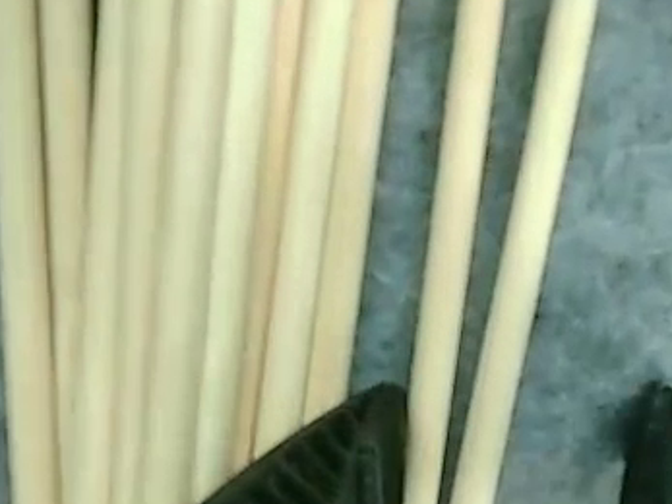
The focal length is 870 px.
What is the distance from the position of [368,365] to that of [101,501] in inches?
1.49

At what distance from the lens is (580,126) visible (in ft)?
0.35

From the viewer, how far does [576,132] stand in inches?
4.27

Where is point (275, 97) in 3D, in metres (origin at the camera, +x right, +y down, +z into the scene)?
(-0.007, -0.018, 0.107)

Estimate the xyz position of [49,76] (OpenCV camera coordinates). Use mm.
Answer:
(-33, -21, 109)

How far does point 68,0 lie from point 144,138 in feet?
0.06

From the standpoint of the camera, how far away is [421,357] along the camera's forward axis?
11.3cm

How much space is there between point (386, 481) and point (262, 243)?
1.32 inches

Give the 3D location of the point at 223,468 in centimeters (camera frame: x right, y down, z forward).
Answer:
(-1.4, 2.8, 11.5)

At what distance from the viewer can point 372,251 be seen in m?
0.11

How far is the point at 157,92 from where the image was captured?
0.353ft

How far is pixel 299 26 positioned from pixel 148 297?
1.49 inches

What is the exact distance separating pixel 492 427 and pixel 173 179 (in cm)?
5.0

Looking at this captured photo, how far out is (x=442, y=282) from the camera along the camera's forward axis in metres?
0.11

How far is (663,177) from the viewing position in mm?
108

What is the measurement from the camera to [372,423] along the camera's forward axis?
0.11m

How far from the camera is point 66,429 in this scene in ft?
0.39

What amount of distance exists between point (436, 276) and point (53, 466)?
0.06 metres
